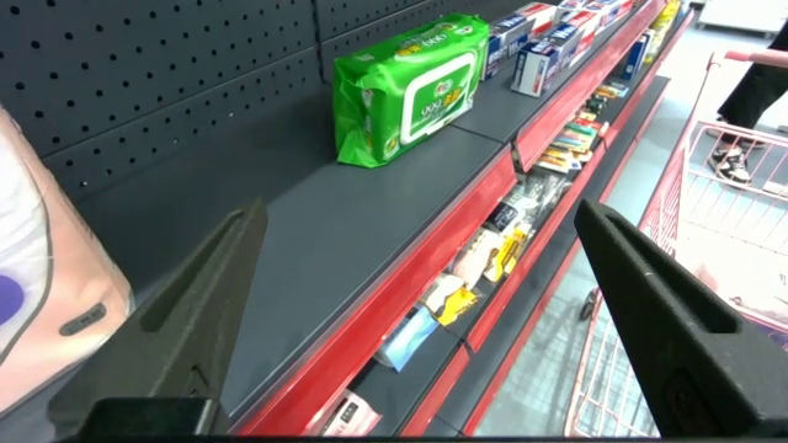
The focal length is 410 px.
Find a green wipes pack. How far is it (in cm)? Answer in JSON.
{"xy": [406, 85], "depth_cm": 38.5}
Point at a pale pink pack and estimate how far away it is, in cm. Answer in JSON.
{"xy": [44, 295], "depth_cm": 24.3}
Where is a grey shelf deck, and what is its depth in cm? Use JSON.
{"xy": [319, 234], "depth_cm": 36.5}
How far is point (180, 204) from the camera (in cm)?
40.3
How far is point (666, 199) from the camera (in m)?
0.850
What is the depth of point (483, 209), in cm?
43.5
